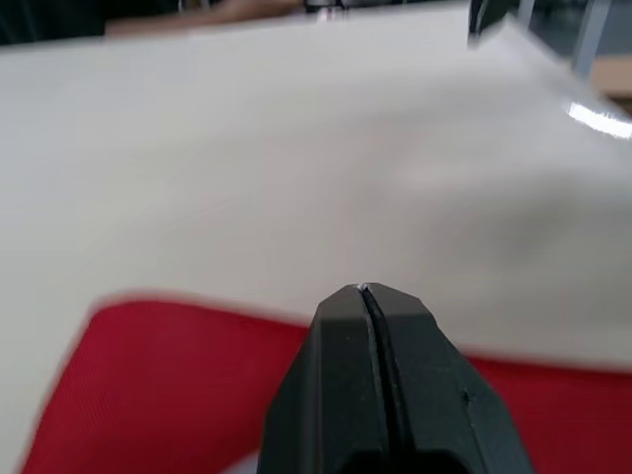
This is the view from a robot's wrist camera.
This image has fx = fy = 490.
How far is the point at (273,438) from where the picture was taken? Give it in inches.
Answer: 2.4 in or so.
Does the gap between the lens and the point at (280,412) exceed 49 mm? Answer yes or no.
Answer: yes
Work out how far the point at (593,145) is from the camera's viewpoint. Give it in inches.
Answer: Around 12.3 in.
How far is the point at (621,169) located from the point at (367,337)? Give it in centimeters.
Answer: roughly 28.5 cm
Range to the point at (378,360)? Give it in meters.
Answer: About 0.068 m.
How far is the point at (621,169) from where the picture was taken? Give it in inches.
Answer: It's 11.4 in away.
